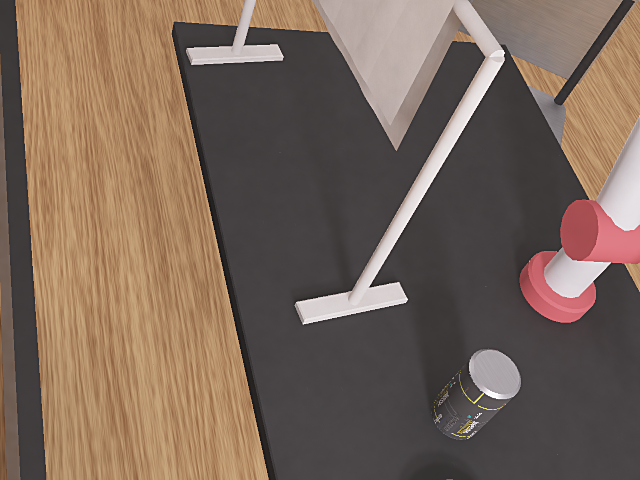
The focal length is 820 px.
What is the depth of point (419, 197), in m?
0.92
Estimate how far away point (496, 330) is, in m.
1.15
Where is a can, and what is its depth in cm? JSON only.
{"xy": [476, 394], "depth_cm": 94.6}
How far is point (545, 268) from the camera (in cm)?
120.1
